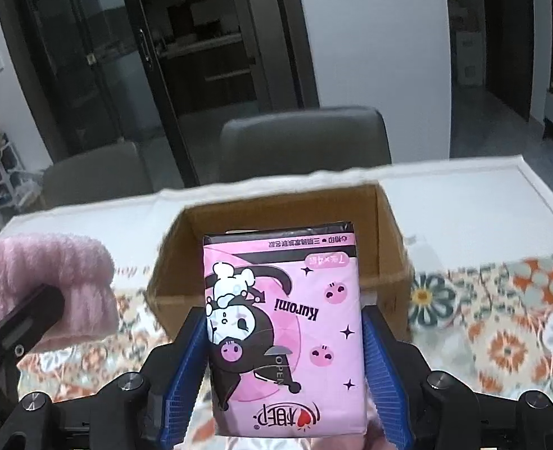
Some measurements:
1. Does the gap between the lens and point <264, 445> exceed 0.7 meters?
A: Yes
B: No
B: No
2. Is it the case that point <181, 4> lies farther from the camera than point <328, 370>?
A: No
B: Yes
B: Yes
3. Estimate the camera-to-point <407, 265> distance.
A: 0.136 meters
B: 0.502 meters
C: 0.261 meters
C: 0.261 meters
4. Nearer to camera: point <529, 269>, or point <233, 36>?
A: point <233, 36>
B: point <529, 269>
B: point <529, 269>
